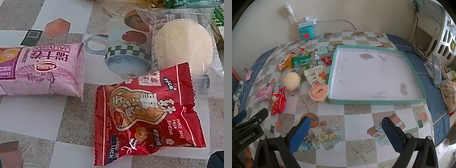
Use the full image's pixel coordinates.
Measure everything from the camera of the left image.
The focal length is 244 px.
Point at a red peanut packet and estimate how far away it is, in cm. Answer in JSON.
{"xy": [144, 118], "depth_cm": 16.9}
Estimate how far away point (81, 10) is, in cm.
28.7
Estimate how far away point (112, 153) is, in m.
0.18
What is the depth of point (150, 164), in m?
0.19
